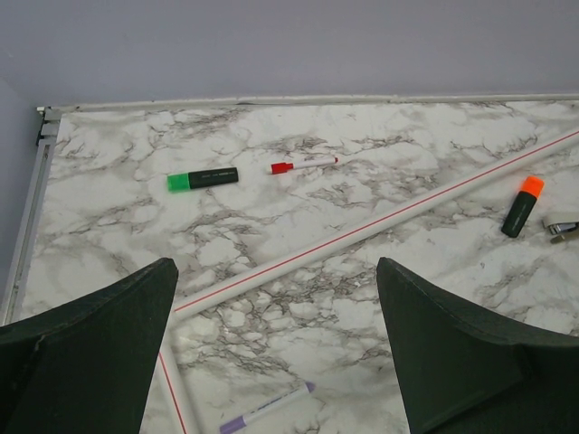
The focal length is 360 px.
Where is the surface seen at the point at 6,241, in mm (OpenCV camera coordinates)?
(-427, 30, 524)

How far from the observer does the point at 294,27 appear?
484 millimetres

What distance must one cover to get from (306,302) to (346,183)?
193 millimetres

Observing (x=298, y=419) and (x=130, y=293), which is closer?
(x=130, y=293)

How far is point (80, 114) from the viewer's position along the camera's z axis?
58.3 cm

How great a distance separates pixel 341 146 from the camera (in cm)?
57.0

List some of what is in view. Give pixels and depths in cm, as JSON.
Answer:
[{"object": "red pen", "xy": [302, 165], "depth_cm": 55.4}, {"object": "purple pen", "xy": [267, 409], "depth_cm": 43.5}, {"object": "red-striped pipe", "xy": [379, 225], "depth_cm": 52.3}, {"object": "green marker", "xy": [202, 179], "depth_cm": 53.1}]

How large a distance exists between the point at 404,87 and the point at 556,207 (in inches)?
12.04

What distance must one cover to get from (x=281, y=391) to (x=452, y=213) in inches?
13.87

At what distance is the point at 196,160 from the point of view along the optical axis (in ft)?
1.823

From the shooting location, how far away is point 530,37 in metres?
0.514

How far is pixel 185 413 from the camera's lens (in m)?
0.410

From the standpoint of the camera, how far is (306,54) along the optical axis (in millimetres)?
529

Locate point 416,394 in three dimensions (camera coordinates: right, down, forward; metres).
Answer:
(0.037, 0.051, 0.104)

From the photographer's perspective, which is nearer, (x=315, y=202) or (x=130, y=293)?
(x=130, y=293)

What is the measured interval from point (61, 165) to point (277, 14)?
397 millimetres

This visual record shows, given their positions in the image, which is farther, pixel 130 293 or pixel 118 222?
pixel 118 222

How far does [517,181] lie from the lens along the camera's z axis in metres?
0.555
